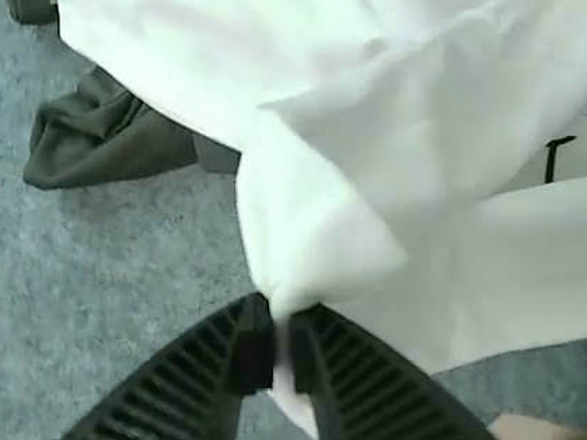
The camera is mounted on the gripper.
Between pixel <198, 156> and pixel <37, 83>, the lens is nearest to pixel <198, 156>.
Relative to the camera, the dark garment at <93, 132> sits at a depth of 0.270 m.
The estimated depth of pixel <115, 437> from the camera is 0.091 m.
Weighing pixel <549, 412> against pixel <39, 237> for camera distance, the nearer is pixel <549, 412>.
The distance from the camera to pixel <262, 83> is 0.231 m.
